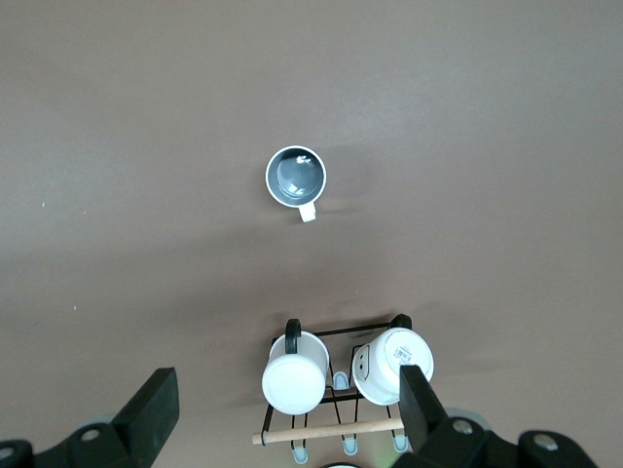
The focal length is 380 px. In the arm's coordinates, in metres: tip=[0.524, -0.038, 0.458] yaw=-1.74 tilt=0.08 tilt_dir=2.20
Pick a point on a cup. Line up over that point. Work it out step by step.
Cup: pixel (399, 346)
Going straight down, the gripper lands at: (319, 223)
Gap right in the picture ≈ 0.108 m
Gap up in the picture ≈ -0.142 m
Picture right, in the arm's axes = (cos(yaw), sin(yaw)) = (cos(-1.74), sin(-1.74)) = (-0.168, -0.986)
Picture up, in the arm's axes = (-sin(yaw), cos(yaw)) = (0.986, -0.168)
Move = gap right × picture right + gap up × picture up = 0.108 × (-0.168, -0.986) + (-0.142) × (0.986, -0.168) = (-0.158, -0.083) m
Goal = tip + move = (0.524, -0.038) + (-0.158, -0.083) = (0.366, -0.121) m
Distance to move = √((-0.158)² + (-0.083)²) = 0.178 m
Lined up before moving (within 0.02 m)? 0.178 ≥ 0.02, so no
